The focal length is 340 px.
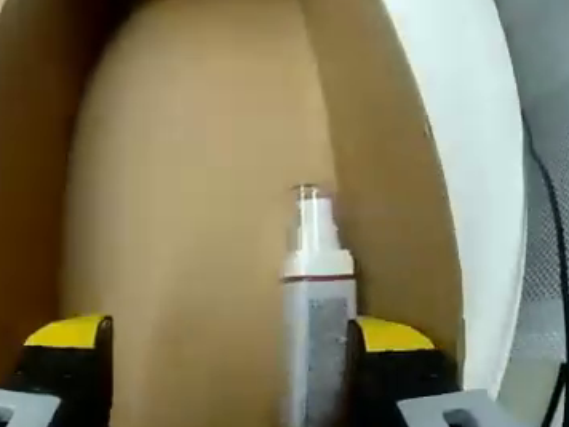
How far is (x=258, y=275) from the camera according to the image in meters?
0.16

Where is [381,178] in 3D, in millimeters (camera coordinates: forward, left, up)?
(127, -38, 13)

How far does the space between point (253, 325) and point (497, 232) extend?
0.16 meters

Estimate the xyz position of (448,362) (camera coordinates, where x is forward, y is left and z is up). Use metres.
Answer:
(0.083, -0.049, -0.043)

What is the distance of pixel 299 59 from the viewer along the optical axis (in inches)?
7.44

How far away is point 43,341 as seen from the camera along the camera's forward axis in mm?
77

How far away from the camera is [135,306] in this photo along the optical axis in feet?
0.48

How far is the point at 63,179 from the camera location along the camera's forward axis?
14.9 cm

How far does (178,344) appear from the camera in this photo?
0.14 meters

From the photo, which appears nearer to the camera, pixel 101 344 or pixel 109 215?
pixel 101 344

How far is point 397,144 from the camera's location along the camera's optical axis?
0.371 feet

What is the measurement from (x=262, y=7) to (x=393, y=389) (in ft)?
0.73

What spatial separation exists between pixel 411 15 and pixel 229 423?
29.0 cm

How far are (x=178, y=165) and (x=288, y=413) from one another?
0.13m

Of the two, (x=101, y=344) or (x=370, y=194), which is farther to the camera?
(x=370, y=194)

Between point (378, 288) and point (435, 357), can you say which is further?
point (378, 288)

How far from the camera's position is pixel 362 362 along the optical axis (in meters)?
0.09
